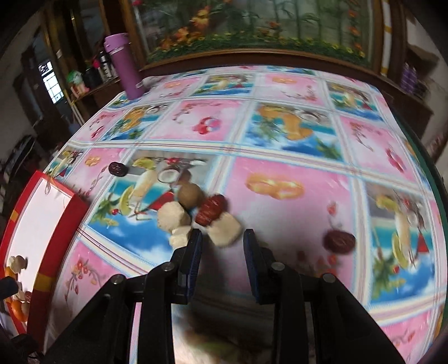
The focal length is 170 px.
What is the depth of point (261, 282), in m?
0.07
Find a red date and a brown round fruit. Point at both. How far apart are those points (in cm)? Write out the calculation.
Red date: pixel (211, 208), depth ≈ 13.3 cm
Brown round fruit: pixel (190, 195), depth ≈ 13.9 cm
Offset across the image ≈ 2.0 cm
Depth offset = 13.9 - 13.3 = 0.6 cm
Straight-line distance = sqrt(offset across the image^2 + depth offset^2) = sqrt(2.0^2 + 0.6^2) = 2.1 cm
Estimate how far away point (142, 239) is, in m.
0.14
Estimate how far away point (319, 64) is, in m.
0.73
